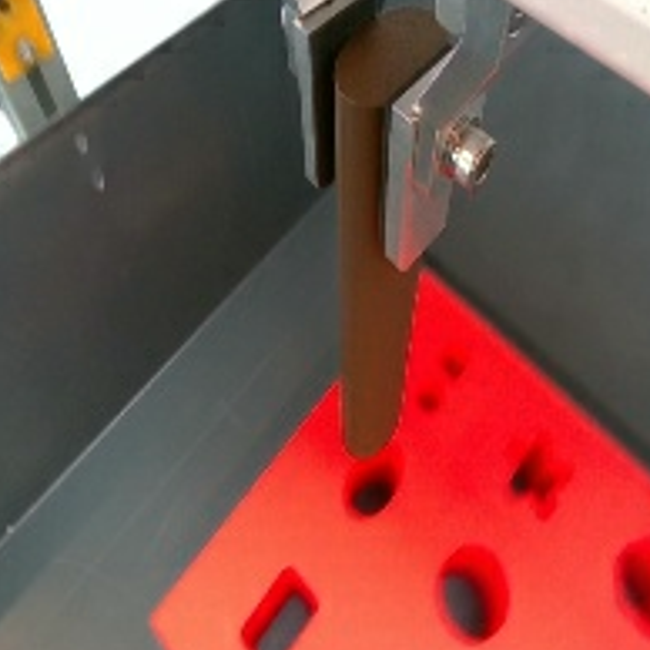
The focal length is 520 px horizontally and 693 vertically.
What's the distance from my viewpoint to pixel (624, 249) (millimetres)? around 335 mm
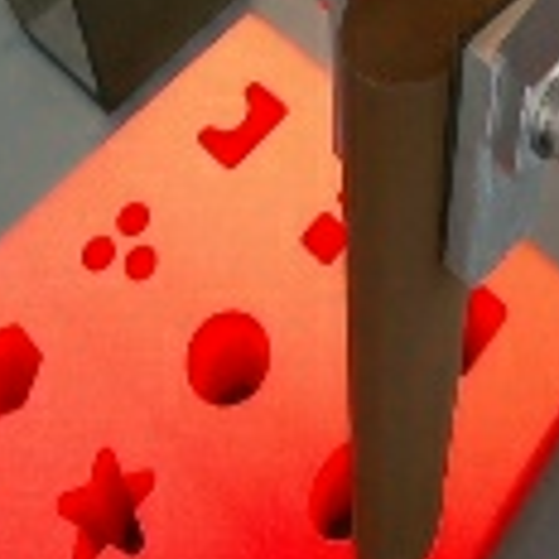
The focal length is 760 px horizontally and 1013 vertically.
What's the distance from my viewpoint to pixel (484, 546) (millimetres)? around 279 mm
